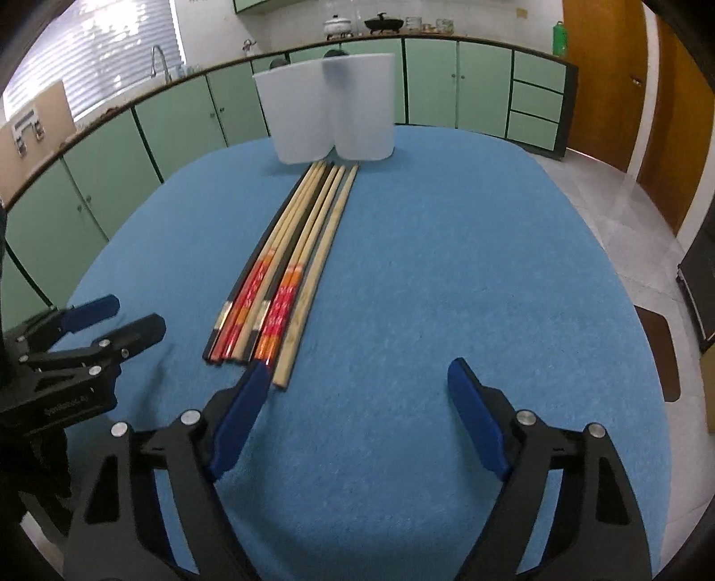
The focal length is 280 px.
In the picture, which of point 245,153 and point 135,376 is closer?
point 135,376

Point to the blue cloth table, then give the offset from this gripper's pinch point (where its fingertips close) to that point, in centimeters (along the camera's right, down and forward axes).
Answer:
(447, 268), offset (5.5, -5.1, 3.8)

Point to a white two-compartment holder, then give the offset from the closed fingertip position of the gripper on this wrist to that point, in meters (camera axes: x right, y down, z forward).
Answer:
(331,107), offset (-0.029, -0.228, 0.109)

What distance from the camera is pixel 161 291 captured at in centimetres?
18.4

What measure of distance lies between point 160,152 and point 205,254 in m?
1.38

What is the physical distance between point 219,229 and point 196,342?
122mm

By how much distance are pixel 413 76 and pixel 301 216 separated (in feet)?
6.24

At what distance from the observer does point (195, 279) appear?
0.19m

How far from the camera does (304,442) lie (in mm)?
109

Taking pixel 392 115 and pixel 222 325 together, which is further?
pixel 392 115

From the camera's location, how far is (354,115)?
0.781 feet

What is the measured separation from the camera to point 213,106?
1.16m

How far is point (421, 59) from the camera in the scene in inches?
50.97

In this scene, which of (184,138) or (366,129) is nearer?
(366,129)

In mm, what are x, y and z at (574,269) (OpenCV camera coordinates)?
(160, -17, 156)

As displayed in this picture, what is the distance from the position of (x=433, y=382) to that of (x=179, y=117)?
1642 mm

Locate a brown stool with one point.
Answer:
(653, 331)

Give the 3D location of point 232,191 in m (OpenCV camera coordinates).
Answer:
(-0.143, -0.114, 0.275)

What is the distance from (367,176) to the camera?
0.25 m

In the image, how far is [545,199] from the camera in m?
0.21
